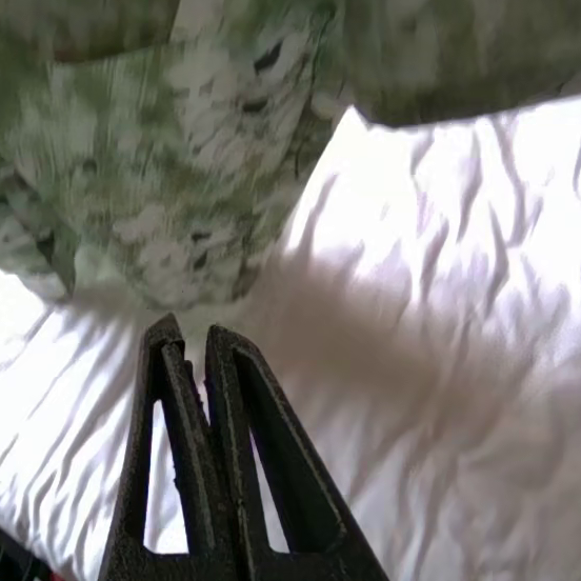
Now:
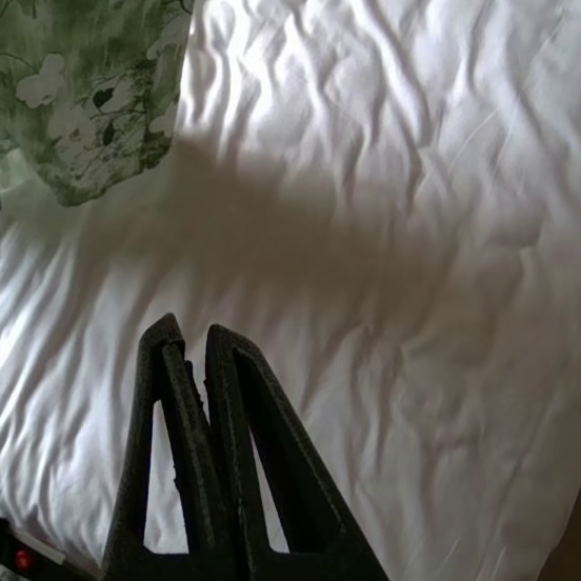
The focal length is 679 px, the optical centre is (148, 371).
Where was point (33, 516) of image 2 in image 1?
[67, 564]
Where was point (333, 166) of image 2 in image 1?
[412, 256]
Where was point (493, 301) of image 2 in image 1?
[563, 424]
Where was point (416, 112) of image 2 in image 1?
[510, 208]
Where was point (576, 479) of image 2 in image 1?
out of view
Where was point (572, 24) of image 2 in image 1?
out of view
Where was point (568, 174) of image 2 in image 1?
out of view
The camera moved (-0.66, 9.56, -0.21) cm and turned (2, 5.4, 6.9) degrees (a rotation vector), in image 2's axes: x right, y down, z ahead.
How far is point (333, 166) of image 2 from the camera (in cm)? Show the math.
Same point in image 1: (412, 256)
Lens distortion: small
Without the rotation = (412, 256) rotated by (-2, -5.4, -6.9) degrees = (326, 257)
Shift in y = 257 - 166 = 91 px
Pixels from centre = 257 - 371 = -114 px
Depth = (focal length * move down - pixels from centre * move ahead) / shift = (679 * 9.56 - (-114) * (-0.21)) / 91 = (6491.24 - 23.94) / 91 = 6467.3 / 91 = 71.1 cm
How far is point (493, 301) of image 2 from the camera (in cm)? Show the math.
Same point in image 1: (563, 424)
Lens distortion: too large to triangulate
Estimated depth ≈ 64.9 cm
